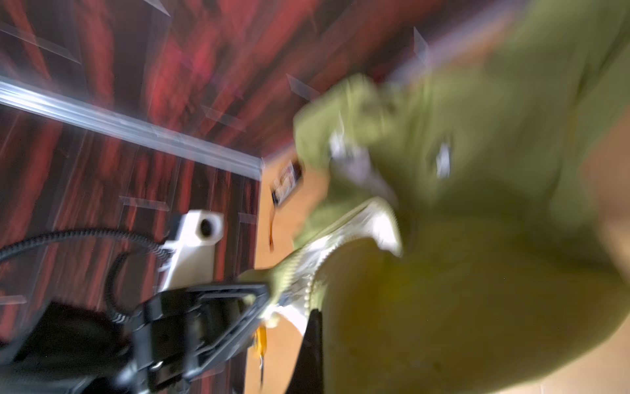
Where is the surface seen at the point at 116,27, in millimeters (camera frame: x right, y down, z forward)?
(-339, -259, 364)

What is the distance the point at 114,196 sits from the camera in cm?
61.2

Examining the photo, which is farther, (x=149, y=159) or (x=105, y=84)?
(x=149, y=159)

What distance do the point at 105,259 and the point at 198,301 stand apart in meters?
0.599

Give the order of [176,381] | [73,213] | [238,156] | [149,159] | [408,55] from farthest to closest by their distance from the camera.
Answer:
[238,156], [149,159], [73,213], [408,55], [176,381]

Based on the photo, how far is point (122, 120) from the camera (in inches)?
24.21

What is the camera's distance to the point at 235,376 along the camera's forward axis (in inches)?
3.19

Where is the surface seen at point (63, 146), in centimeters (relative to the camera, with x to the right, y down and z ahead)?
(-66.2, -11.6, 56.4)

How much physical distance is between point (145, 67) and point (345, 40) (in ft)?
1.307

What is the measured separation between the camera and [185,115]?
23.30 inches

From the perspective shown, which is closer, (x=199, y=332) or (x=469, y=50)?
(x=199, y=332)

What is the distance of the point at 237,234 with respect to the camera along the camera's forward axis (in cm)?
82.9

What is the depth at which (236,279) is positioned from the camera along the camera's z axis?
207 mm

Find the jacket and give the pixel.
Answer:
[477, 273]

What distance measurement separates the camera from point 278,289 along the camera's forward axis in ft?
0.608

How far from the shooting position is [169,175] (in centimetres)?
71.2

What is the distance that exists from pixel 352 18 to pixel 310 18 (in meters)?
0.067
